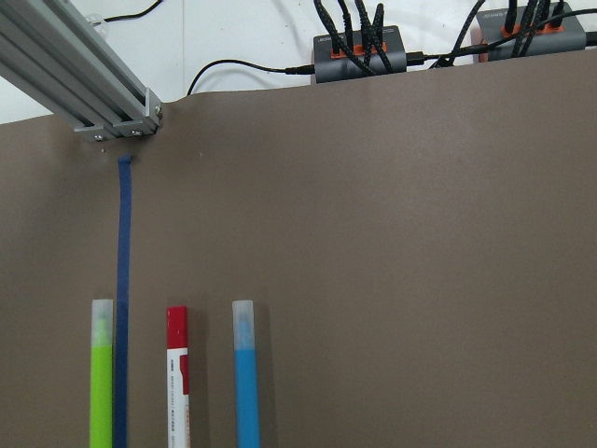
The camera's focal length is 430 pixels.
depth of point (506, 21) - 17 inches.
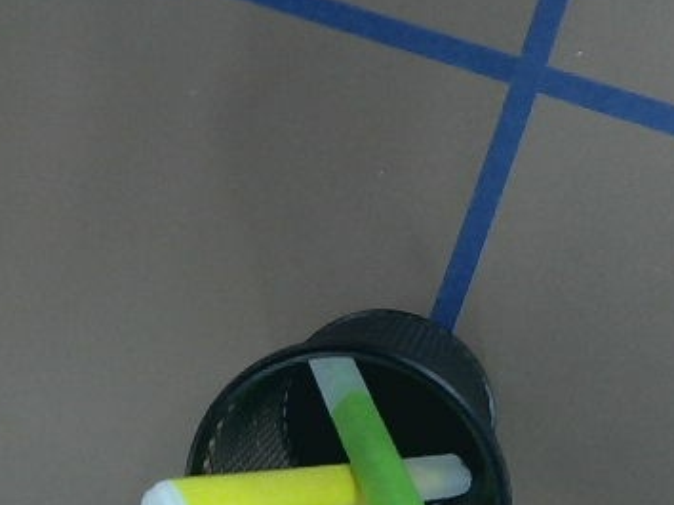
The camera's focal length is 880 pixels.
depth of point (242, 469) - 11 inches.
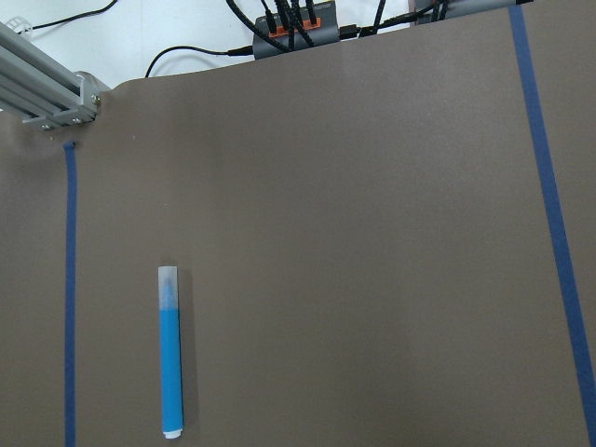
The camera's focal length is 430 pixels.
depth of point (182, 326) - 14 inches.
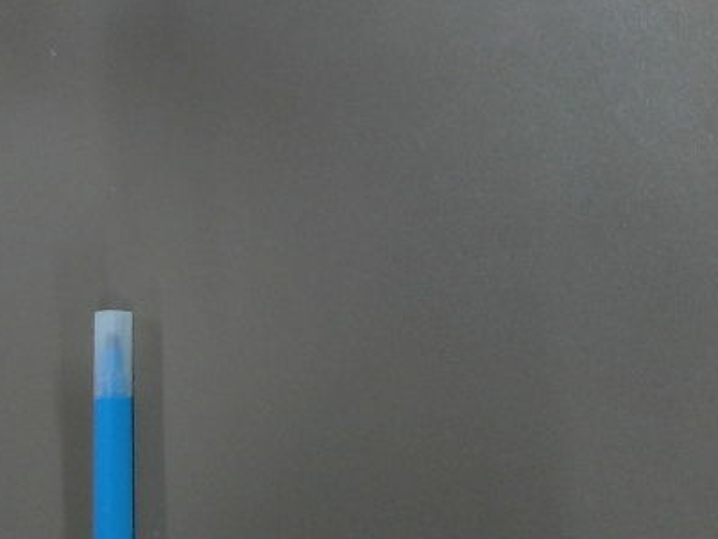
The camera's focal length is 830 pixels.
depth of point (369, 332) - 13 inches.
